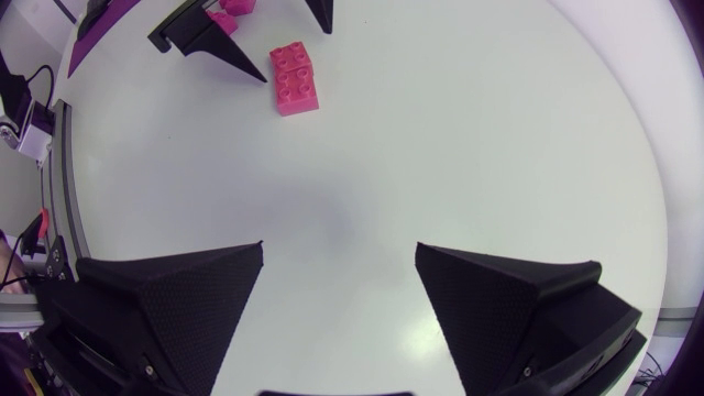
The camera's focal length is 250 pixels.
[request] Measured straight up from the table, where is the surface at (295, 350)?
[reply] Its height is 0.0 cm.
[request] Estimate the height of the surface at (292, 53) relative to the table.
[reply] Its height is 2.0 cm.
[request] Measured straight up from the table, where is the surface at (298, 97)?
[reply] It's 1.8 cm up.
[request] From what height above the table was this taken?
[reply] It's 18.2 cm up.
